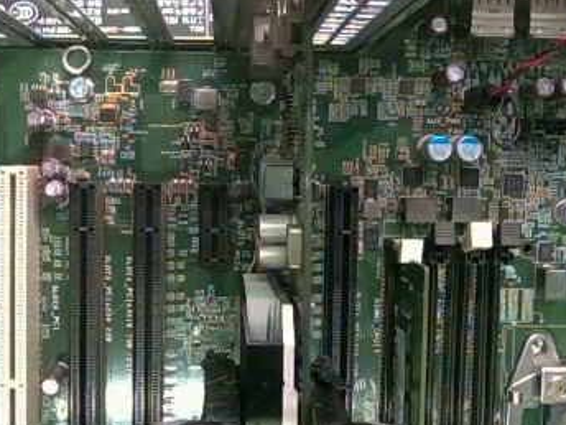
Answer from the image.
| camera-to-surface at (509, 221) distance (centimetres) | 22 |
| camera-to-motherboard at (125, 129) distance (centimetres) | 21 |
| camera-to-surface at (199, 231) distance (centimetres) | 21 |
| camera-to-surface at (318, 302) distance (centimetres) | 21 |
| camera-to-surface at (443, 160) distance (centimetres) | 21 |
